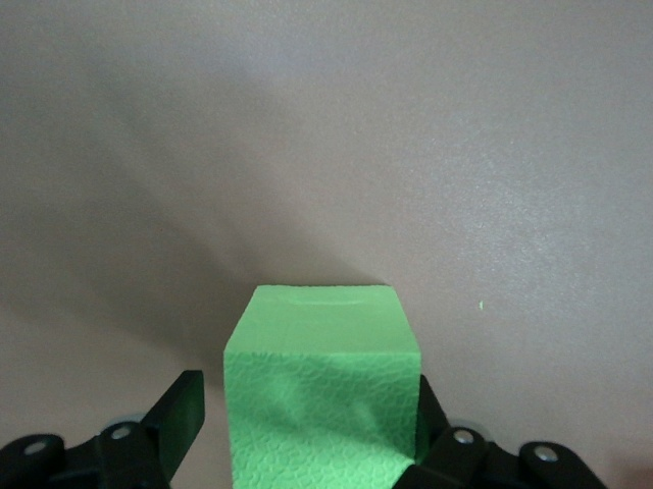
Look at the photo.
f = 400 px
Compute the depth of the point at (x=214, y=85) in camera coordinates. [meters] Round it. The depth is 0.16 meters.
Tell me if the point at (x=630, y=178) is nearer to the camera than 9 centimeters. no
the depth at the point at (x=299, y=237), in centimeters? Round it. Somewhere near 17 centimeters.
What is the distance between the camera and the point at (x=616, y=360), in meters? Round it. About 0.18 meters.
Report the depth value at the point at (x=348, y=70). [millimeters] 155 millimeters, roughly.
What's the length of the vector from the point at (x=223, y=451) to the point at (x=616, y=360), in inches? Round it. Close to 8 inches.
